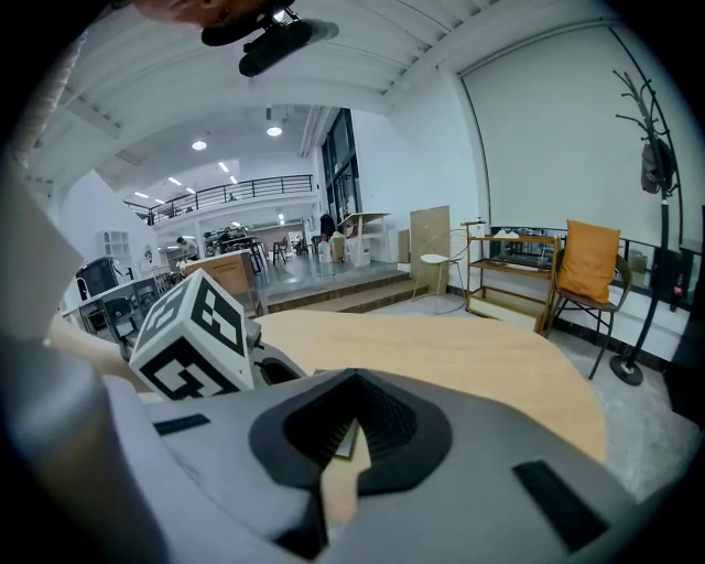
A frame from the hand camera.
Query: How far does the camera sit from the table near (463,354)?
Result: Around 32 centimetres.
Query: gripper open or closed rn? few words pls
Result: Partly open, small gap between the jaws
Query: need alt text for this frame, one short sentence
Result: Wrist-camera view of a gripper over a light wood table in a large white-walled room with a mezzanine.
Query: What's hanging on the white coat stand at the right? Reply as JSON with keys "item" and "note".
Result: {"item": "something dark, looks like a cap or bag", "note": "the coat stand is black, not white"}
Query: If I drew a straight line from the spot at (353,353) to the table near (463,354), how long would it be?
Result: 26 centimetres or so.
